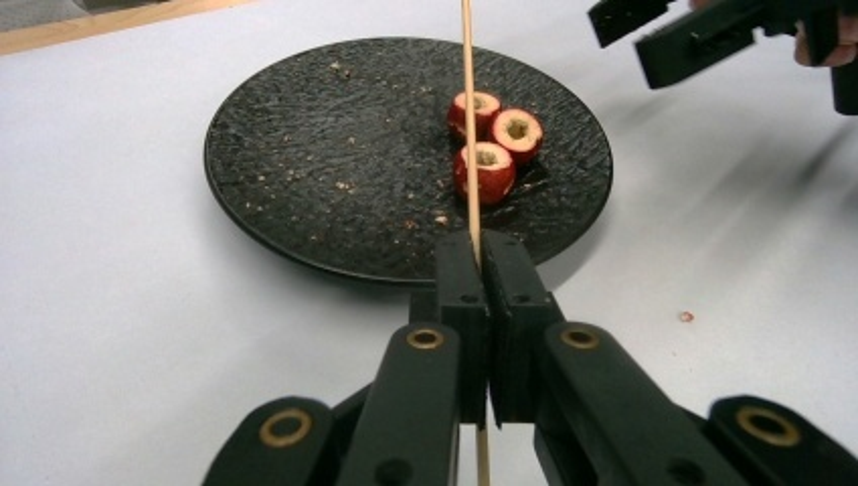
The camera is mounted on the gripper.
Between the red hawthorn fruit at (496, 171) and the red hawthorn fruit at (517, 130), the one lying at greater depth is the red hawthorn fruit at (517, 130).
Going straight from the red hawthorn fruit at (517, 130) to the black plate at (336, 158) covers 97 millimeters.
